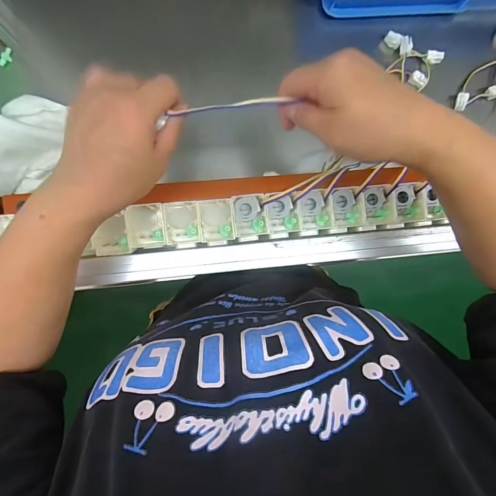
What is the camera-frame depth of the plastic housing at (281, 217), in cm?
35.5
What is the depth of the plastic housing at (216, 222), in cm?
34.8
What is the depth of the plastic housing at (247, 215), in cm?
34.6
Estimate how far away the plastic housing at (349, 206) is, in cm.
35.5
